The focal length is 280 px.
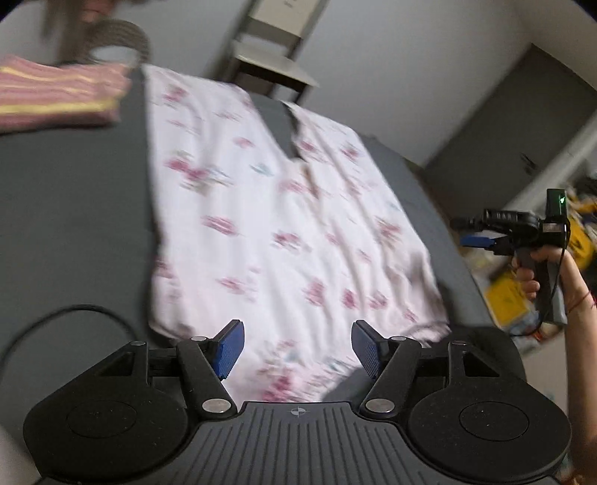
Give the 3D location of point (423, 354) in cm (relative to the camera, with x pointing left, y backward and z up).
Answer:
(-4.4, -8.6, -3.3)

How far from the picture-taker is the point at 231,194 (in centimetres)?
32.3

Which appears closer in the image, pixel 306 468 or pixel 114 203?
pixel 306 468

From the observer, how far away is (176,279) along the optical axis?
0.222 metres

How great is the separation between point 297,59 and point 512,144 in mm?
1949

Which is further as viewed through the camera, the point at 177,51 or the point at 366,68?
the point at 366,68

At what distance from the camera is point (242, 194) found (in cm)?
33.3

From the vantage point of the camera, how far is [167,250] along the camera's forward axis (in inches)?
9.18

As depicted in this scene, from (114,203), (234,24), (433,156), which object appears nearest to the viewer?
(114,203)

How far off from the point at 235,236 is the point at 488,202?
251.6 cm

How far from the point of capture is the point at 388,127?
2089 millimetres

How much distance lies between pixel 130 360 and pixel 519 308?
216.7cm

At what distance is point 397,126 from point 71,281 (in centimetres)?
246.5

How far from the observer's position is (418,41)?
4.683 ft

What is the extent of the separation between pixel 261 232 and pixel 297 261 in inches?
2.05

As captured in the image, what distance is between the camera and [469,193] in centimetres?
217.5

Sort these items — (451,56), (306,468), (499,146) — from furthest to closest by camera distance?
1. (499,146)
2. (451,56)
3. (306,468)

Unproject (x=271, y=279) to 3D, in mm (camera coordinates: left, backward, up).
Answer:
(25, -281, -22)

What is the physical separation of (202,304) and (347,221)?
0.892ft

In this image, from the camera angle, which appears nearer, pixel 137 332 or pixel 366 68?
pixel 137 332

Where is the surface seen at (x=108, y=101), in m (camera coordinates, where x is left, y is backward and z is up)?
(0.249, -0.266, 0.207)

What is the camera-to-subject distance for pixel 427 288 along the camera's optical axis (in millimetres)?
429

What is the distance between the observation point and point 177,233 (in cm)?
25.1
